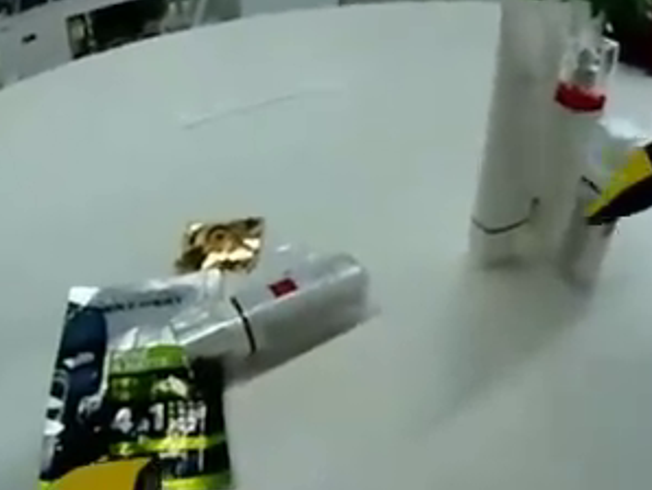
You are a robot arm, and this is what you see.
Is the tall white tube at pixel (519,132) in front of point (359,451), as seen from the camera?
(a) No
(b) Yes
a
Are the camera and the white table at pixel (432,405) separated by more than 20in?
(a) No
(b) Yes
a
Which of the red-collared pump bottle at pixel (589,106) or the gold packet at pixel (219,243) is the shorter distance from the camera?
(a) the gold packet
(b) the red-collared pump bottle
b
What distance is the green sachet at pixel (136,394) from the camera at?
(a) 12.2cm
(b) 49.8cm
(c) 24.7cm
c
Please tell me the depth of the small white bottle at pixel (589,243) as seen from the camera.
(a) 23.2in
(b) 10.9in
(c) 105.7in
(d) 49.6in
b
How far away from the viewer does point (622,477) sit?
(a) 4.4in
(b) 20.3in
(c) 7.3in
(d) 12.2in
c
